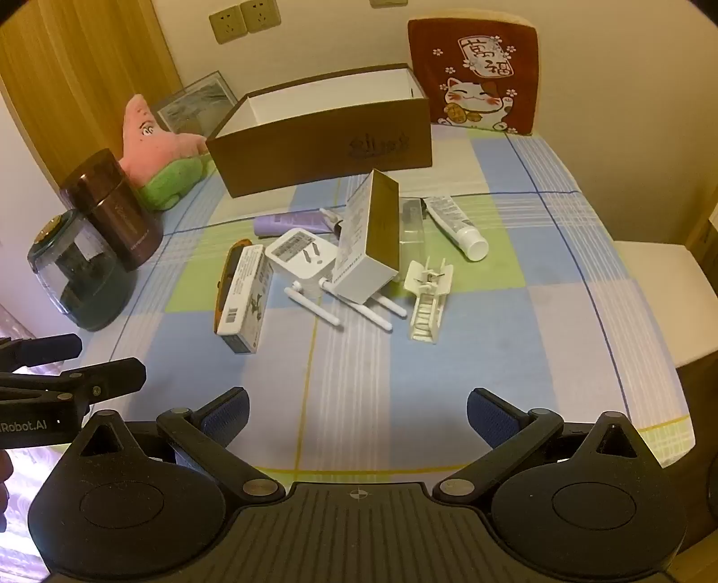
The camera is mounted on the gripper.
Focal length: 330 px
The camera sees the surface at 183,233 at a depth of 50 cm.
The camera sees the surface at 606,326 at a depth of 28 cm.
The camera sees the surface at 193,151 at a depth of 55 cm.
